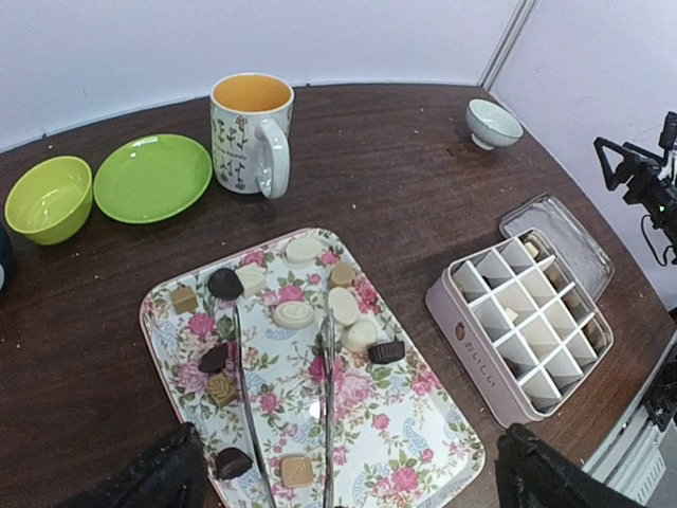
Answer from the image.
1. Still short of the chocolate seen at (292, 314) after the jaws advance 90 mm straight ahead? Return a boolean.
True
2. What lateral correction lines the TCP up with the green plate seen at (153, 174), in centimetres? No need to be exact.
25 cm to the left.
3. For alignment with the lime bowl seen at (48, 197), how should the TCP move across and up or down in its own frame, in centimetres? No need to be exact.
37 cm to the left and 3 cm up.
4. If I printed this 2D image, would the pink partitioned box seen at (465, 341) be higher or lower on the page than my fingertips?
Higher.
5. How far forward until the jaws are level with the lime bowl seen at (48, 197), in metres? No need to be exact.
0.26 m.
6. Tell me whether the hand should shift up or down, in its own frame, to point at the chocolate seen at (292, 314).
Down.
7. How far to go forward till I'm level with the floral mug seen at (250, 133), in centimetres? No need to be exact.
29 cm.
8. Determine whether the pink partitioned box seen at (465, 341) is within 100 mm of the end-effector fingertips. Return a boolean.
False
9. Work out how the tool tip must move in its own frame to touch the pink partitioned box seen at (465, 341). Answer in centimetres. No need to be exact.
11 cm to the right, 12 cm down and 21 cm forward.
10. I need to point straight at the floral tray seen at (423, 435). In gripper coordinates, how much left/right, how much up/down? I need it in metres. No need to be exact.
0.07 m to the right and 0.18 m down.
